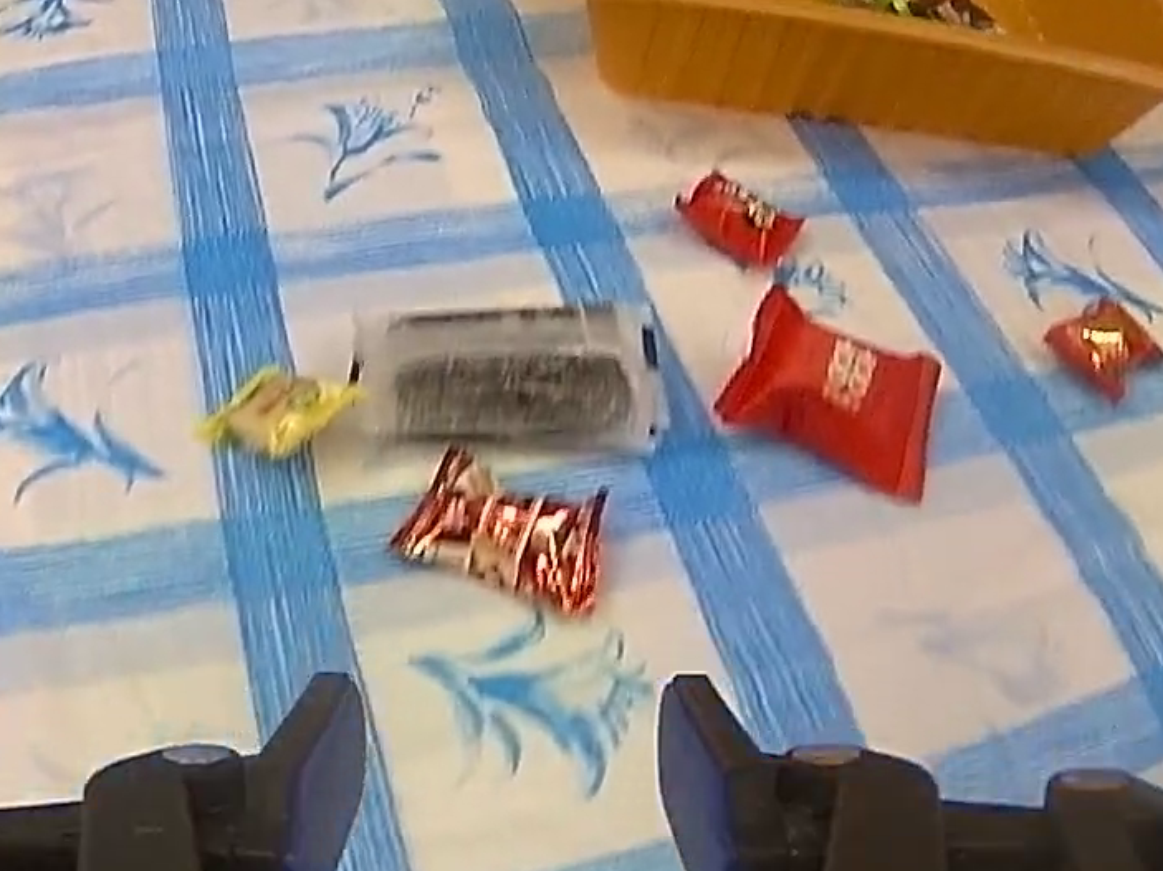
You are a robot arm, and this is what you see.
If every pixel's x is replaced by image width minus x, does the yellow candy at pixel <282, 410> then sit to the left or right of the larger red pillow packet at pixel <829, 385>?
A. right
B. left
A.

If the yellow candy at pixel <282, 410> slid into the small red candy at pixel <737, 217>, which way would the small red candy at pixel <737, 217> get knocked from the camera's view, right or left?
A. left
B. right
B.

